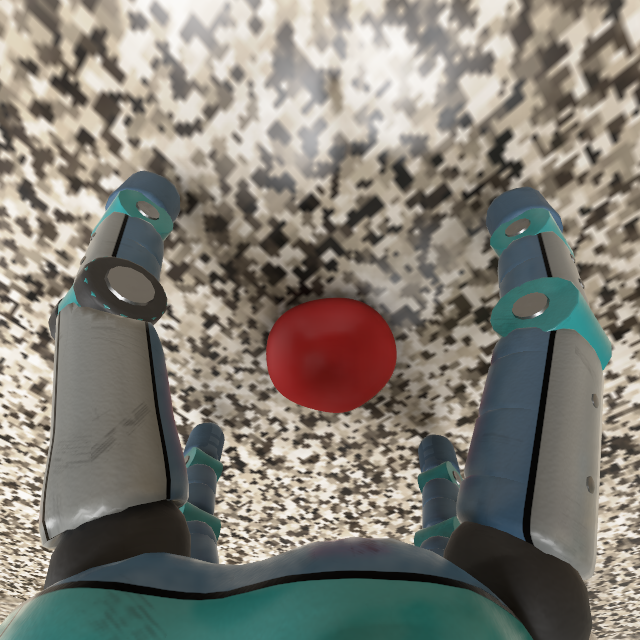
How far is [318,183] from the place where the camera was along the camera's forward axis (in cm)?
10.9

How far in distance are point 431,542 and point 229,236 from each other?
11.9cm

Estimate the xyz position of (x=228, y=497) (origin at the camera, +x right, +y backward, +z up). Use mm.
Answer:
(-57, -207, -110)

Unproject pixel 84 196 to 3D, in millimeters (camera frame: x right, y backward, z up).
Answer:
(-81, -115, 43)

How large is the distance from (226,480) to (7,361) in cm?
12.6

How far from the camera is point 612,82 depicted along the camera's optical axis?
0.09 m

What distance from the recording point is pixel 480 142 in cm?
10.1

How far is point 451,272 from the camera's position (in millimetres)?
124

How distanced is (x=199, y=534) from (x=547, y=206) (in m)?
0.13

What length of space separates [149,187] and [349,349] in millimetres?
81

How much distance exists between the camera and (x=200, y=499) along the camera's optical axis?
0.371ft

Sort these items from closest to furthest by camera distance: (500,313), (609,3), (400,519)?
(500,313)
(609,3)
(400,519)

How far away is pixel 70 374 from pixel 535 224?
9.4 cm

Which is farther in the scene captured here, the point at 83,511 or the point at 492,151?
the point at 492,151

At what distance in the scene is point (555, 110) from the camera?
96mm

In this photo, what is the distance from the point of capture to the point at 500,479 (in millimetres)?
44

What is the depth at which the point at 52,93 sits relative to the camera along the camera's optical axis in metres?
0.10

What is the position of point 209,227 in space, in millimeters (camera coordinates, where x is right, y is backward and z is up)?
(-39, -119, 33)

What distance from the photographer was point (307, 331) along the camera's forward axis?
0.12 meters

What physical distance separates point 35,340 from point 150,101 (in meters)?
0.12

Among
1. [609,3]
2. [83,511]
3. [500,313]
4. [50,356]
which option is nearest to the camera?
[83,511]

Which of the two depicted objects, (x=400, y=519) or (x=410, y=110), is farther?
(x=400, y=519)
